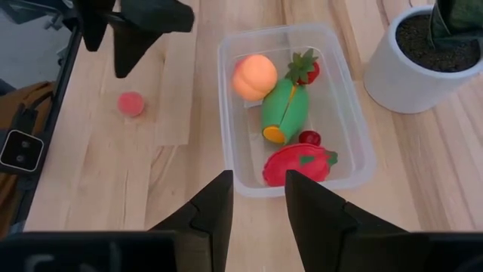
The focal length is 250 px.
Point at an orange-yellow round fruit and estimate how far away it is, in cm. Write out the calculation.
Pixel: (253, 81)
Opposite edges: (238, 93), (270, 60)
Size in the image = √((270 − 238)² + (93 − 60)²) = 46 px
Real size ≈ 4.8 cm
Distance = focal length × real size / size in the image = 250 × 4.8 / 46 = 26.1 cm
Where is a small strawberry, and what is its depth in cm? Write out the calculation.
Pixel: (304, 67)
Opposite edges: (298, 53), (305, 84)
Size in the image = √((305 − 298)² + (84 − 53)²) = 32 px
Real size ≈ 3.6 cm
Distance = focal length × real size / size in the image = 250 × 3.6 / 32 = 28.1 cm
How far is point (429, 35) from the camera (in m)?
0.248
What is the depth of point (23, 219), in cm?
28.8
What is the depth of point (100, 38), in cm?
29.2
